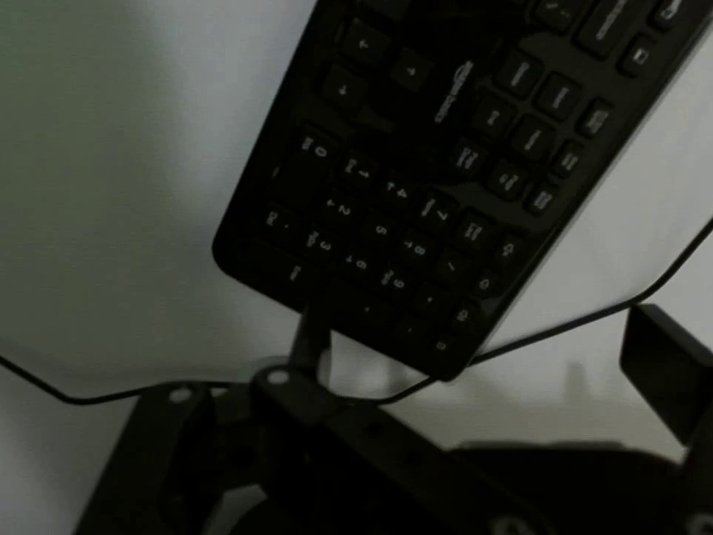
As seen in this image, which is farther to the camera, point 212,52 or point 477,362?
point 477,362

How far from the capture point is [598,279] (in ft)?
0.90

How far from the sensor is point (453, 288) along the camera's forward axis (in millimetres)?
254

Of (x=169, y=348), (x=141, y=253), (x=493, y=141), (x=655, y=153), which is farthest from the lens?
(x=169, y=348)

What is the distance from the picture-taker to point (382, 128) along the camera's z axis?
0.23 metres

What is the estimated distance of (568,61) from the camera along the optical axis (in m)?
0.21

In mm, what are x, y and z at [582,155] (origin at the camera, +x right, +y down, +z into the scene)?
(95, -47, 226)

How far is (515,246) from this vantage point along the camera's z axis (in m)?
0.24

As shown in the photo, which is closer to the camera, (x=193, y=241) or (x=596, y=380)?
(x=193, y=241)

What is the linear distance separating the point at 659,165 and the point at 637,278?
2.30 inches

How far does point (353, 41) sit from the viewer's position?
0.21m

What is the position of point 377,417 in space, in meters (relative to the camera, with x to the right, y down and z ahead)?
(0.004, 0.026, 0.095)

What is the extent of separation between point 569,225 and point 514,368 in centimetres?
8.6

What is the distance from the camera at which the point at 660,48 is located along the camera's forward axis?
8.18 inches

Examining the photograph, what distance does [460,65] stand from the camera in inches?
8.48

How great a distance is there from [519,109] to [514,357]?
5.36 inches

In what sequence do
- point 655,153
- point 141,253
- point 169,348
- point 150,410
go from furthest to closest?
point 169,348, point 141,253, point 655,153, point 150,410

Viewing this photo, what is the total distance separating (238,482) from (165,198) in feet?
0.57

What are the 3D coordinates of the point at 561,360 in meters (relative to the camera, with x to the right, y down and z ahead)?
(0.112, 0.051, 0.294)

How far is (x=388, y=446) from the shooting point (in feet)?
0.28

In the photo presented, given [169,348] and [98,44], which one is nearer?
[98,44]

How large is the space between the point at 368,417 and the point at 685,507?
1.89 inches

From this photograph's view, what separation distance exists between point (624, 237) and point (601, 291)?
0.03 meters
